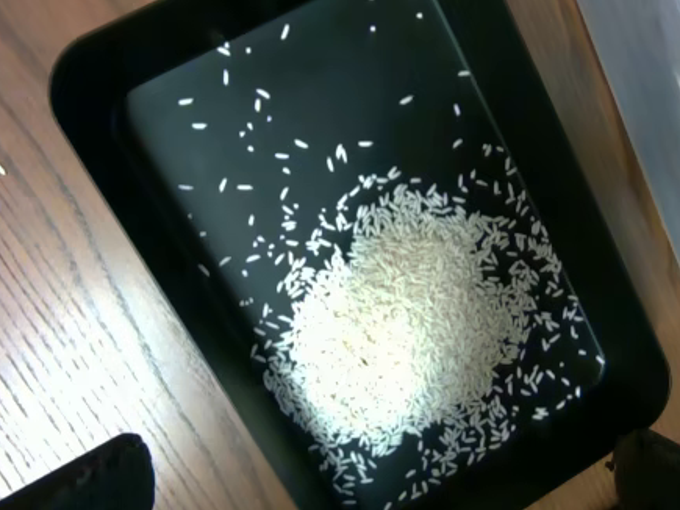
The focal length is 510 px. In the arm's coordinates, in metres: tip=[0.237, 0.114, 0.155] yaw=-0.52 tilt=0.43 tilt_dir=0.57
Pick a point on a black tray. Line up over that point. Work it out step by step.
Black tray: at (174, 30)
Where the gripper would land: (311, 322)
Gap right in the picture ≈ -0.059 m
Gap up in the picture ≈ 0.127 m
Picture right, in the arm's axes = (cos(yaw), sin(yaw)) = (cos(-0.52), sin(-0.52)) = (0.868, -0.497)
Picture up, in the arm's axes = (-sin(yaw), cos(yaw)) = (0.497, 0.868)
Move = gap right × picture right + gap up × picture up = -0.059 × (0.868, -0.497) + 0.127 × (0.497, 0.868) = (0.012, 0.140) m
Goal = tip + move = (0.237, 0.114) + (0.012, 0.140) = (0.249, 0.254) m
Length of the move = √(0.012² + 0.140²) = 0.141 m
Lined up before the move (within 0.02 m)? 0.141 ≥ 0.02, so no
